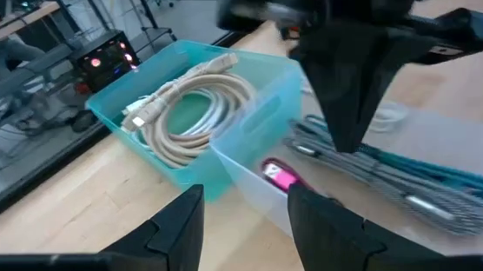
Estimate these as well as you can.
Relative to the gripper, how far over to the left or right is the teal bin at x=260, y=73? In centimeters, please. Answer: Just about 4.2 cm to the right.
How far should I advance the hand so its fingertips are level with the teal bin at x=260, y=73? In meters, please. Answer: Approximately 0.272 m.
